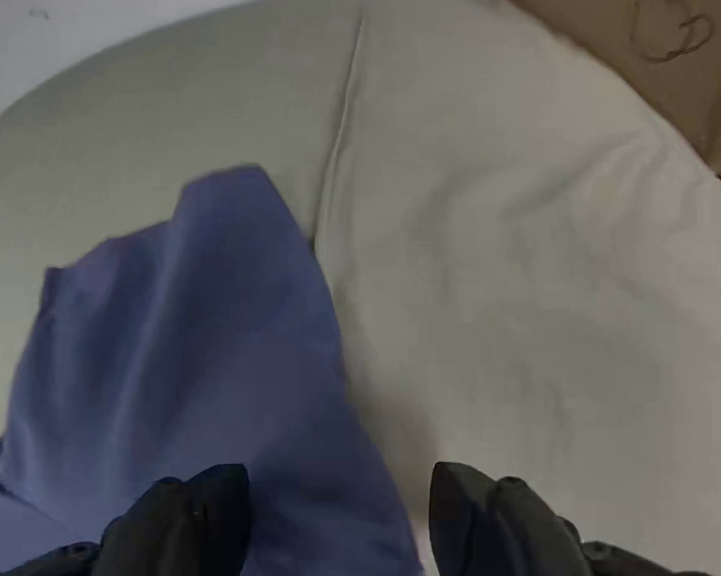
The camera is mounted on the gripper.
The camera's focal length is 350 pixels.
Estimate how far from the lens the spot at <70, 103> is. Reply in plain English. The spot at <70, 103> sits 12.9 inches from the camera.
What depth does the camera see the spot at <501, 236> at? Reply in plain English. The camera is separated from the spot at <501, 236> by 6.5 inches.
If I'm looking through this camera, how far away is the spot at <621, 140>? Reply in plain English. The z-distance from the camera to the spot at <621, 140> is 8.9 inches.
